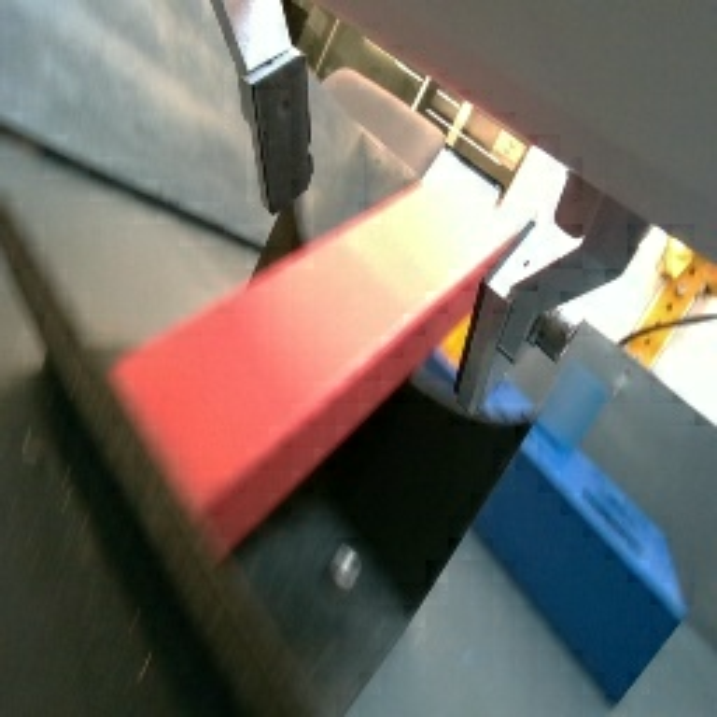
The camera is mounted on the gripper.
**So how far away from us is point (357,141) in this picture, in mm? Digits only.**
653

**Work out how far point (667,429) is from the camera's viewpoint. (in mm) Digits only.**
483

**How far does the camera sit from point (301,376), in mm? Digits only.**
113

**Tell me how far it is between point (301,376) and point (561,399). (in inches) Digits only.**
13.7

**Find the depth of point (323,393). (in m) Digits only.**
0.112

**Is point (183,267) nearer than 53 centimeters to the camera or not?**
Yes.

